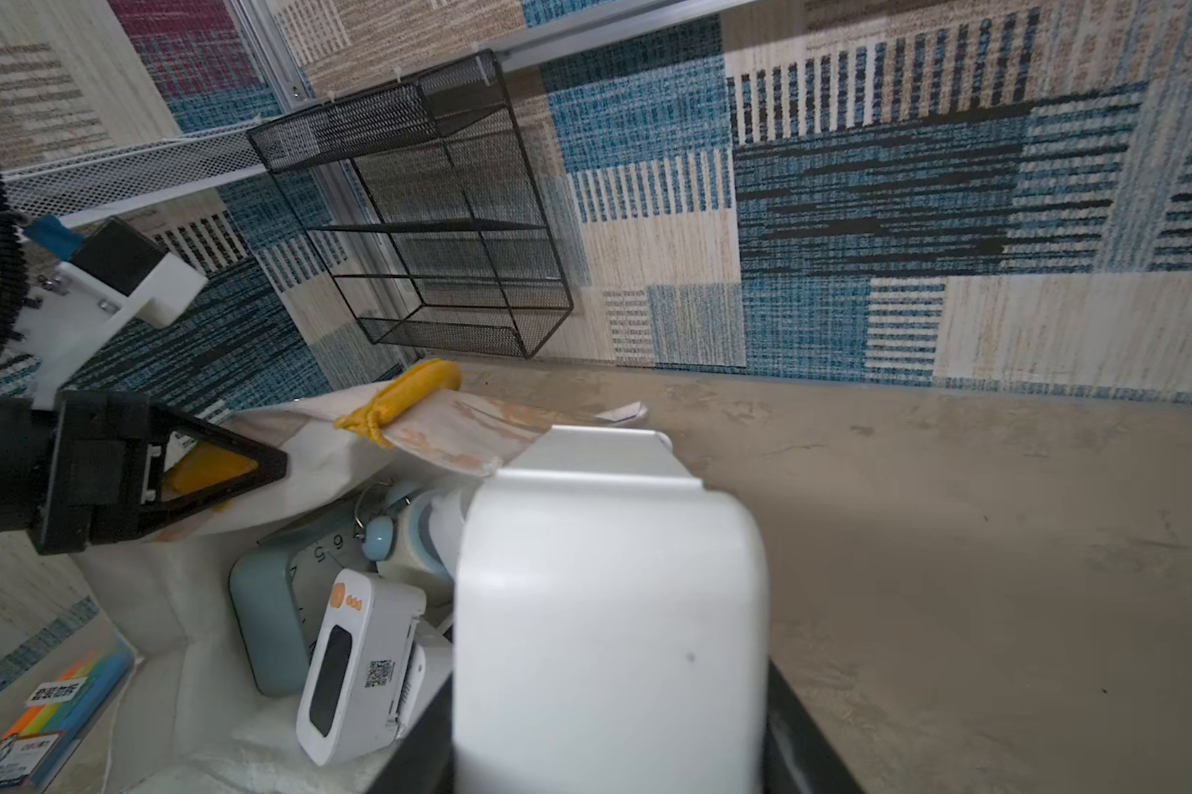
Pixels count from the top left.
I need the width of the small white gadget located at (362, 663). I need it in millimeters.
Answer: 63 millimeters
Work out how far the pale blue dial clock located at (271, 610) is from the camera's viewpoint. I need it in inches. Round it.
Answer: 13 inches
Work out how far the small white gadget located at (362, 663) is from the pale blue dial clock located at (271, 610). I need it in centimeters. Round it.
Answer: 8 centimeters
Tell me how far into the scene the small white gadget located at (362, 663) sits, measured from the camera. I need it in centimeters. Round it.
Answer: 30 centimeters
